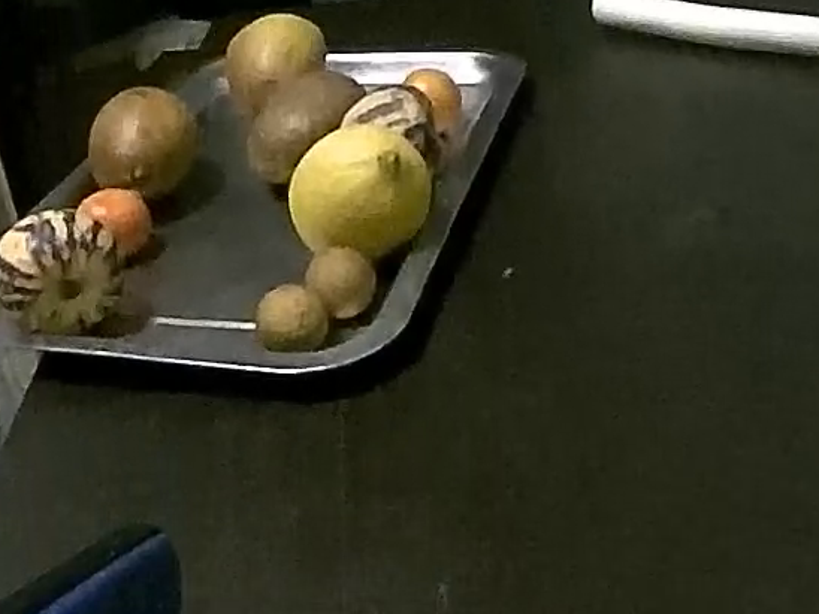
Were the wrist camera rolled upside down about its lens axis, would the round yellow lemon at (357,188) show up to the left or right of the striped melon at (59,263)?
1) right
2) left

2) left

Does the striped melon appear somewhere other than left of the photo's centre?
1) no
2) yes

1) no

